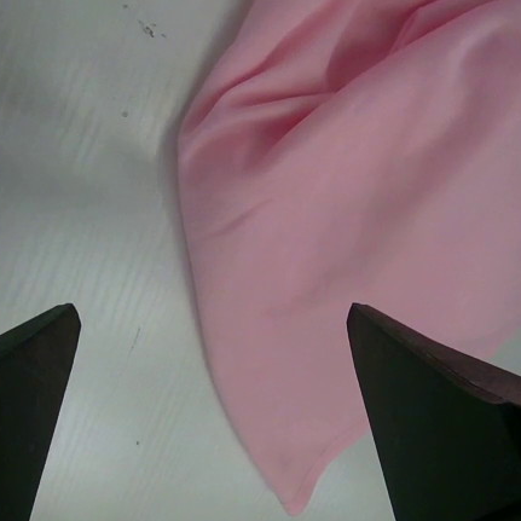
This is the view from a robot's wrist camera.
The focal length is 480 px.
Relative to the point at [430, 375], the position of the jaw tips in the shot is higher.
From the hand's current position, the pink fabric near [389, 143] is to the right.
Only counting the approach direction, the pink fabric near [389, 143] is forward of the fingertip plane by 10 cm.
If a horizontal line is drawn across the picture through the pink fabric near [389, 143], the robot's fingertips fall below it.
